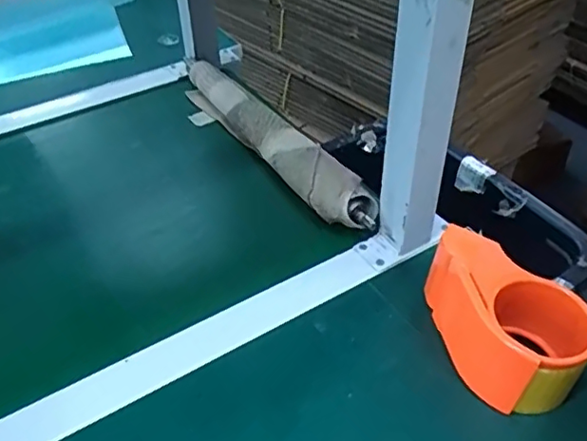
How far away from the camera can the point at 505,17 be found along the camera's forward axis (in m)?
1.113

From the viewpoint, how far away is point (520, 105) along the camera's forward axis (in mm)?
1468

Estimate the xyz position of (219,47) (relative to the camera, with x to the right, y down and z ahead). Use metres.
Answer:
(-0.107, -0.251, 0.872)

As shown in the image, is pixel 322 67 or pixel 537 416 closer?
pixel 537 416

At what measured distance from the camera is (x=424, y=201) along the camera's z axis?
0.535 m

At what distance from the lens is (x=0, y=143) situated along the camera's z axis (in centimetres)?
75.9

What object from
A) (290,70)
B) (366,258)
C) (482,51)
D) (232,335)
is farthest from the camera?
(290,70)

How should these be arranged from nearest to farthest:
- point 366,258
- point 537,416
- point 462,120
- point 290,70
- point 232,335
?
1. point 537,416
2. point 232,335
3. point 366,258
4. point 462,120
5. point 290,70

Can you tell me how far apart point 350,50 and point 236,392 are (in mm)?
1005

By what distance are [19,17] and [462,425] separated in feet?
1.291

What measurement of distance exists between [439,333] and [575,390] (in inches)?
4.36

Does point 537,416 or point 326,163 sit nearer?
point 537,416

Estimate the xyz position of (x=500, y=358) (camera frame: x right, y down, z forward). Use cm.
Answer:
(15.5, 10.4, 44.9)

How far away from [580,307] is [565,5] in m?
1.154

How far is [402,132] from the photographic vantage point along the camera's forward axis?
492mm

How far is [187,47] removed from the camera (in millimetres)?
847

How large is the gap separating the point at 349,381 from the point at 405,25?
0.910 feet

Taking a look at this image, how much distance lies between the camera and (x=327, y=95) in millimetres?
1459

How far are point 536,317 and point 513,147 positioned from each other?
120.2 centimetres

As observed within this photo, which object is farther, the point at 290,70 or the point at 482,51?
the point at 290,70

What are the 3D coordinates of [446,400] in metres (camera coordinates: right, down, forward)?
(0.119, 0.140, 0.464)

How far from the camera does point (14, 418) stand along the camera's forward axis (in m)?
0.455

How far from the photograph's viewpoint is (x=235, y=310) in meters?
0.526
